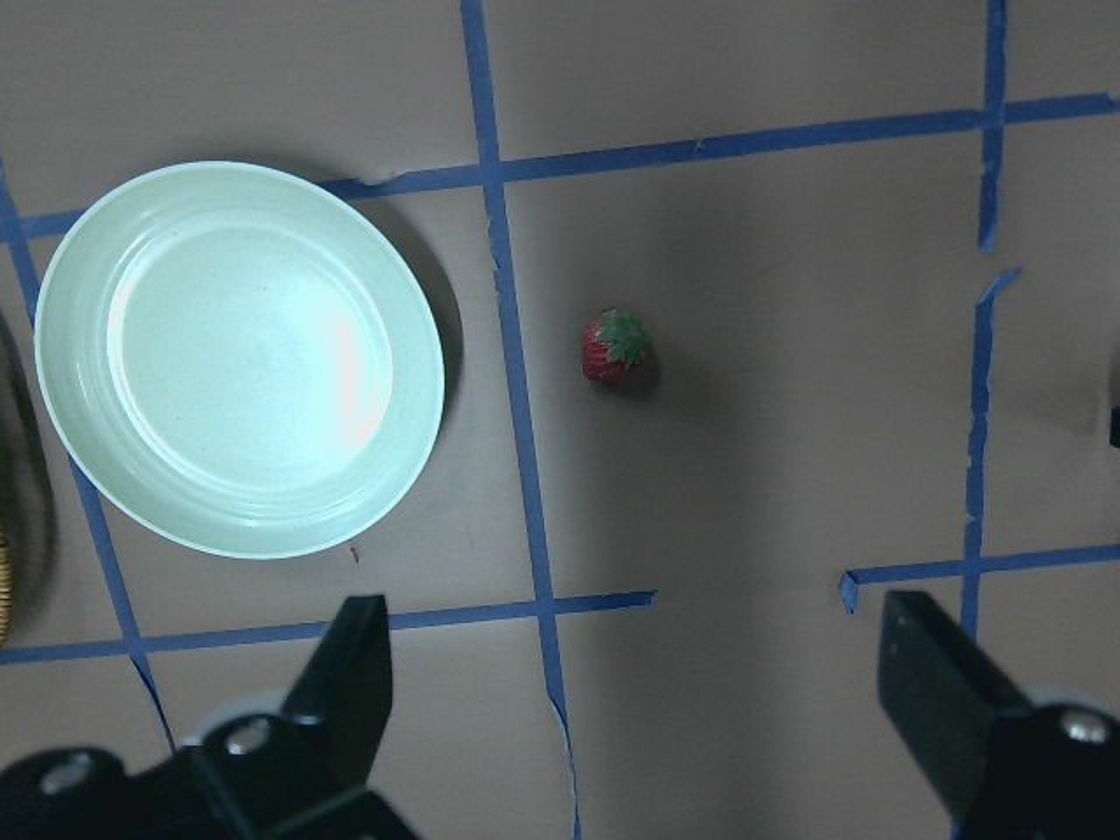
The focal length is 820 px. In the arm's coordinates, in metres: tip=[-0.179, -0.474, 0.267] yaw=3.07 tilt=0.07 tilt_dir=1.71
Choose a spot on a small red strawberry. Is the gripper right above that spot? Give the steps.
Small red strawberry: pixel (616, 342)
Spot straight below the gripper: (602, 363)
Error right in the image ≈ 0.007 m
Error up in the image ≈ 0.011 m
Image right, in the arm's axes = (cos(yaw), sin(yaw)) = (cos(3.07), sin(3.07)) = (-0.997, 0.072)
Image up, in the arm's axes = (-sin(yaw), cos(yaw)) = (-0.072, -0.997)
Move = error right × image right + error up × image up = 0.007 × (-0.997, 0.072) + 0.011 × (-0.072, -0.997) = (-0.008, -0.010) m
Target = tip + move = (-0.179, -0.474) + (-0.008, -0.010) = (-0.187, -0.484) m
Length of the move = √((-0.008)² + (-0.010)²) = 0.013 m
Lined up (within 0.02 m)? 0.013 < 0.02, so yes
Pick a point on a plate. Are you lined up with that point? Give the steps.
Plate: pixel (238, 359)
Spot straight below the gripper: (602, 363)
Error right in the image ≈ -0.182 m
Error up in the image ≈ 0.001 m
Image right, in the arm's axes = (cos(yaw), sin(yaw)) = (cos(3.07), sin(3.07)) = (-0.997, 0.072)
Image up, in the arm's axes = (-sin(yaw), cos(yaw)) = (-0.072, -0.997)
Move = error right × image right + error up × image up = -0.182 × (-0.997, 0.072) + 0.001 × (-0.072, -0.997) = (0.181, -0.014) m
Target = tip + move = (-0.179, -0.474) + (0.181, -0.014) = (0.002, -0.488) m
Length of the move = √(0.181² + (-0.014)²) = 0.182 m
Lined up (within 0.02 m)? 0.182 ≥ 0.02, so no
